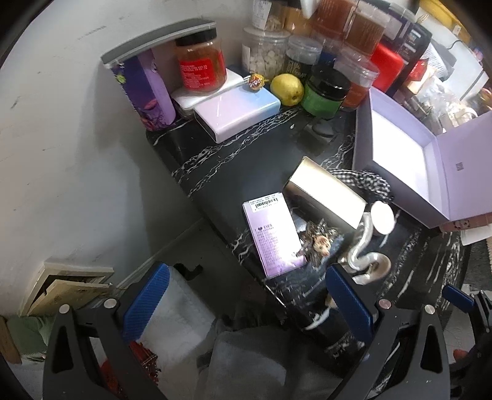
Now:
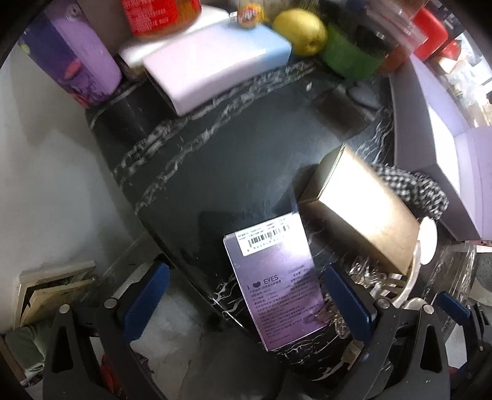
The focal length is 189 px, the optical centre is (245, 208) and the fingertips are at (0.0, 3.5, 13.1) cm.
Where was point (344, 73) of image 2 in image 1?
[315, 114]
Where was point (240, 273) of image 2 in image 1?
[251, 221]
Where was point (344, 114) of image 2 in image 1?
[311, 141]
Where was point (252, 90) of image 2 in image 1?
[258, 130]
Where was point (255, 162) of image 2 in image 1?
[259, 169]
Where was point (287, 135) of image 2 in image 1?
[277, 155]
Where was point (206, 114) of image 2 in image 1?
[232, 143]
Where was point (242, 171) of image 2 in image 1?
[252, 174]
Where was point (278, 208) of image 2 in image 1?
[271, 191]
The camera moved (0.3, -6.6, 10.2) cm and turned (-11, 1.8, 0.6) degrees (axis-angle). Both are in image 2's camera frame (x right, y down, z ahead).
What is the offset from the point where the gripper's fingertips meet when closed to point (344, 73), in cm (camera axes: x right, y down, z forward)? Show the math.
Match in image 1: (315, 114)
Lens distortion: too large to triangulate
Depth by eye ≈ 14.3 cm
Right of the camera ≈ 10.7 cm
Down from the camera ≈ -14.6 cm
Offset = (right, down, depth) − fingertips = (10.7, -14.6, 14.3) − (0.0, 3.5, 13.1) = (10.7, -18.1, 1.2) cm
Would the fingertips close on that exact spot? no
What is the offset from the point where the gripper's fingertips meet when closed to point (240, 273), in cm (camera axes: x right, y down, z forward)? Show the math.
Match in image 1: (251, 221)
Lens distortion: small
Corrected for the turn = (251, 221) rotated by (11, -1.8, -0.6) degrees = (245, 185)
Disparity in y = 185 − 273 = -88 px
Pixels from centre = 185 − 208 = -23 px
Depth = (focal length × move down − pixels from centre × move ahead) ÷ disparity = (189 × (-6.6) − (-23) × 10.2) ÷ (-88) = (-1247.4 − (-234.6)) ÷ (-88) = -1012.8 ÷ (-88) = 11.5 cm
Right of the camera ≈ -0.3 cm
Down from the camera ≈ 4.2 cm
Offset = (right, down, depth) − fingertips = (-0.3, 4.2, 11.5) − (0.0, 3.5, 13.1) = (-0.3, 0.7, -1.6) cm
Would the fingertips close on that exact spot? yes
